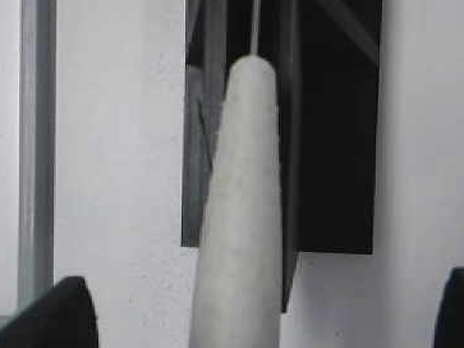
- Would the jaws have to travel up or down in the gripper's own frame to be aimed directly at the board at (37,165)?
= down
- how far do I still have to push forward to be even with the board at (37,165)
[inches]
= 5.6
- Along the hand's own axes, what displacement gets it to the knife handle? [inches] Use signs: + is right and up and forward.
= (-0.2, 0.3, 0.0)
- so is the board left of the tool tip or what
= yes
